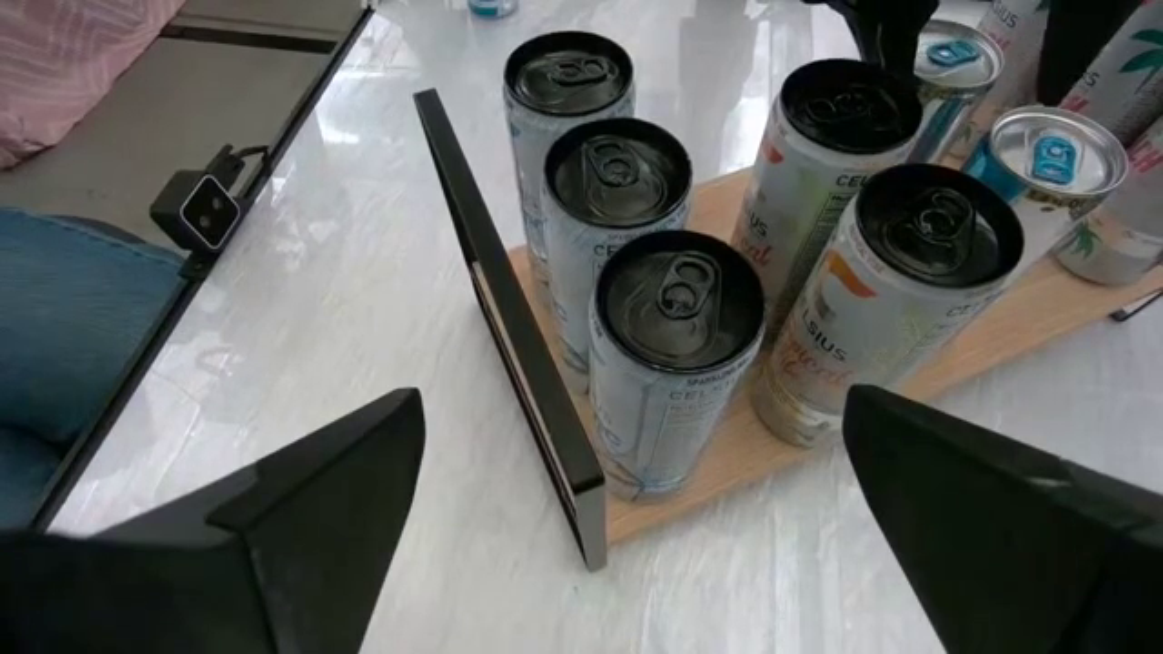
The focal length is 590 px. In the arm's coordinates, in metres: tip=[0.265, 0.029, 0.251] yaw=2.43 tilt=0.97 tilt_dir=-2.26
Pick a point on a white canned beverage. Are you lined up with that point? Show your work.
White canned beverage: at (615, 198)
Going straight down, the gripper lands at: (617, 631)
Offset right in the image ≈ 0.001 m
Offset up in the image ≈ 0.113 m
Image right, in the arm's axes = (cos(yaw), sin(yaw)) = (cos(2.43), sin(2.43)) = (-0.757, 0.653)
Image up, in the arm's axes = (-sin(yaw), cos(yaw)) = (-0.653, -0.757)
Move = offset right · image right + offset up · image up = 0.001 · (-0.757, 0.653) + 0.113 · (-0.653, -0.757) = (-0.075, -0.085) m
Target = tip + move = (0.265, 0.029) + (-0.075, -0.085) = (0.190, -0.056) m
Length of the move = √((-0.075)² + (-0.085)²) = 0.113 m
Lined up (within 0.02 m)? 0.113 ≥ 0.02, so no
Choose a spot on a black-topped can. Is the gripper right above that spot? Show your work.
Black-topped can: at (567, 69)
Going straight down, the gripper lands at: (617, 631)
Offset right in the image ≈ -0.017 m
Offset up in the image ≈ 0.182 m
Image right, in the arm's axes = (cos(yaw), sin(yaw)) = (cos(2.43), sin(2.43)) = (-0.757, 0.653)
Image up, in the arm's axes = (-sin(yaw), cos(yaw)) = (-0.653, -0.757)
Move = offset right · image right + offset up · image up = -0.017 · (-0.757, 0.653) + 0.182 · (-0.653, -0.757) = (-0.106, -0.149) m
Target = tip + move = (0.265, 0.029) + (-0.106, -0.149) = (0.159, -0.120) m
Length of the move = √((-0.106)² + (-0.149)²) = 0.183 m
Lined up (within 0.02 m)? 0.183 ≥ 0.02, so no
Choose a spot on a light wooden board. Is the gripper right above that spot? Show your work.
Light wooden board: at (1051, 302)
Going straight down, the gripper lands at: (617, 631)
Offset right in the image ≈ 0.273 m
Offset up in the image ≈ 0.172 m
Image right, in the arm's axes = (cos(yaw), sin(yaw)) = (cos(2.43), sin(2.43)) = (-0.757, 0.653)
Image up, in the arm's axes = (-sin(yaw), cos(yaw)) = (-0.653, -0.757)
Move = offset right · image right + offset up · image up = 0.273 · (-0.757, 0.653) + 0.172 · (-0.653, -0.757) = (-0.319, 0.048) m
Target = tip + move = (0.265, 0.029) + (-0.319, 0.048) = (-0.054, 0.077) m
Length of the move = √((-0.319)² + 0.048²) = 0.323 m
Lined up (within 0.02 m)? 0.323 ≥ 0.02, so no
